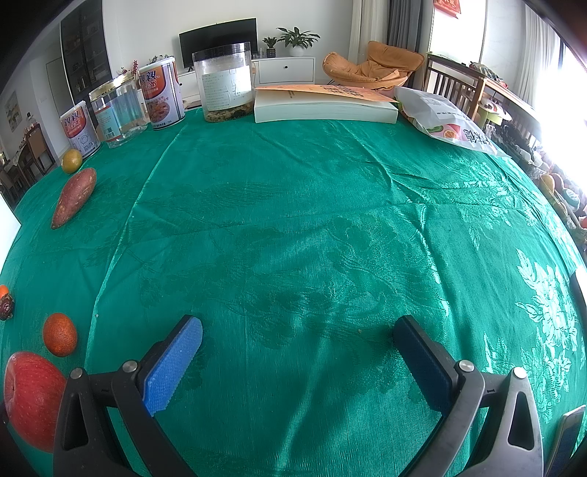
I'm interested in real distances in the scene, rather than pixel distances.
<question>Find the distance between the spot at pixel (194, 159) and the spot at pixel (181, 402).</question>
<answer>roughly 20.6 centimeters</answer>
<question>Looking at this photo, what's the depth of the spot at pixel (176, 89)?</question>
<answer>roughly 23.8 centimeters</answer>
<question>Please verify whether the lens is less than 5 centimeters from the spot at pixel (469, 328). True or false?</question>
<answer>false</answer>
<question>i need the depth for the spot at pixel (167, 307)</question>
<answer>roughly 10.6 centimeters</answer>
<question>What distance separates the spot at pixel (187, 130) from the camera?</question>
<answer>roughly 24.4 centimeters</answer>
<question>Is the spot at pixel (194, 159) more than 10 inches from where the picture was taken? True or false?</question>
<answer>false</answer>
